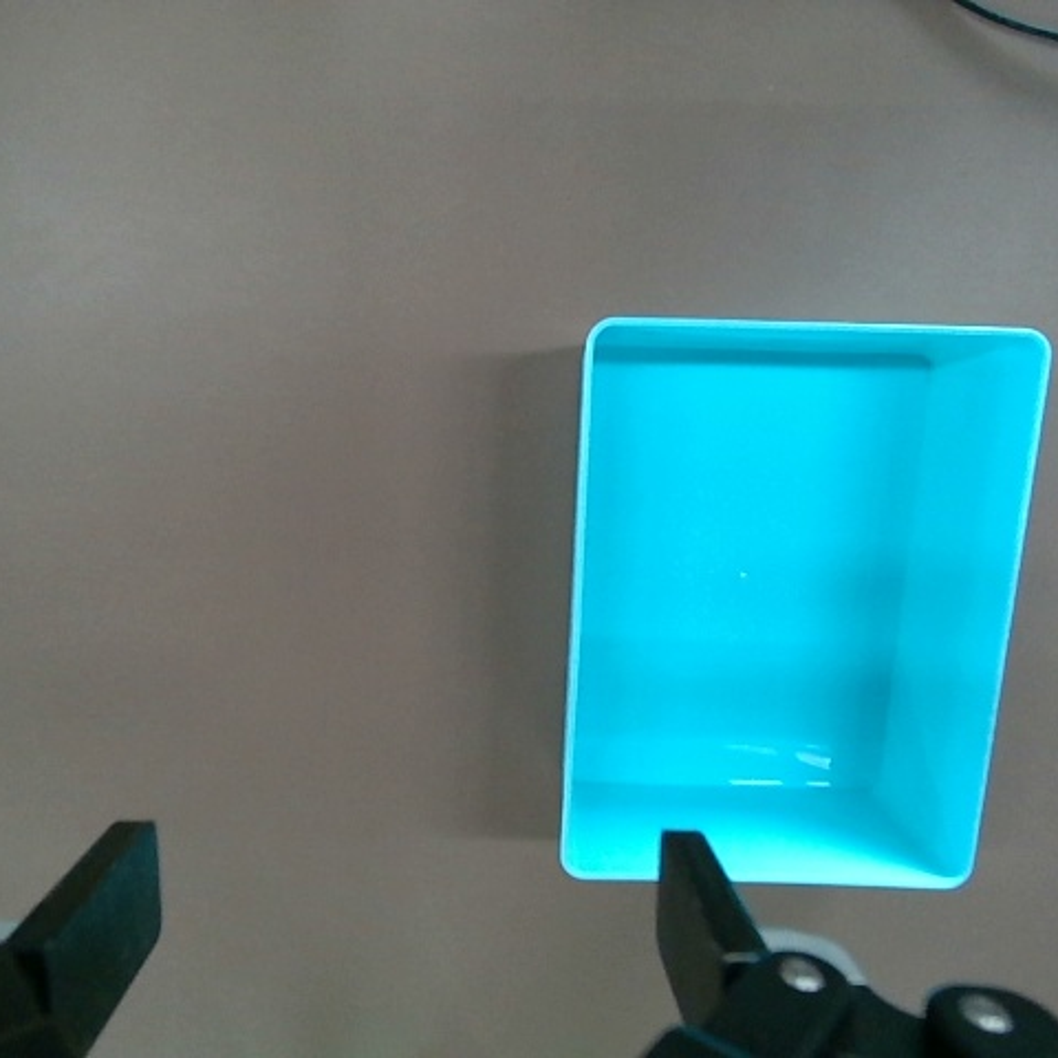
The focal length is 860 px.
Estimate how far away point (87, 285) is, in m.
0.53
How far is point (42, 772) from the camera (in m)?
0.60
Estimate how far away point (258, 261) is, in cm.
52.9
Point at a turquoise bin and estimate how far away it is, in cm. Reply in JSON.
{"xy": [803, 501], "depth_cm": 55.3}
